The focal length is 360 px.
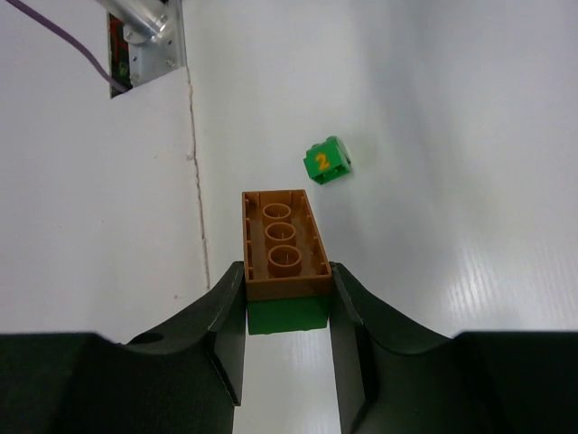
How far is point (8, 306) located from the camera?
52.0 centimetres

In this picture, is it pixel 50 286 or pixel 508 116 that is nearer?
pixel 508 116

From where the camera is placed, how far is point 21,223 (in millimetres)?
534

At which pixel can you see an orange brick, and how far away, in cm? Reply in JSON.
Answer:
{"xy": [282, 247], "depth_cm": 13.9}

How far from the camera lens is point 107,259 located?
0.46m

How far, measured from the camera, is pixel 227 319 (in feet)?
0.30

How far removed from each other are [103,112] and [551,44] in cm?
52.7

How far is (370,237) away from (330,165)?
0.09m

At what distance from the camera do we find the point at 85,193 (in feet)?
1.60

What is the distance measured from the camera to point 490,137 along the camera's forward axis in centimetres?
31.1

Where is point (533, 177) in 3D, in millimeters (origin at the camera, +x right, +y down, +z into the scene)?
(199, -37, 294)

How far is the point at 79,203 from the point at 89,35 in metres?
0.26

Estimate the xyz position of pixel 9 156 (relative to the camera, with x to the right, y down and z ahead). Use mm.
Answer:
(-462, -104, 567)

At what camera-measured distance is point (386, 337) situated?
0.07 metres

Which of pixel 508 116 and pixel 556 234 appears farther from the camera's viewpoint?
pixel 508 116

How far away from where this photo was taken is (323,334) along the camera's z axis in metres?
0.34

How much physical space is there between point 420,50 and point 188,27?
30.2 cm

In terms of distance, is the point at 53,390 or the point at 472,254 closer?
the point at 53,390
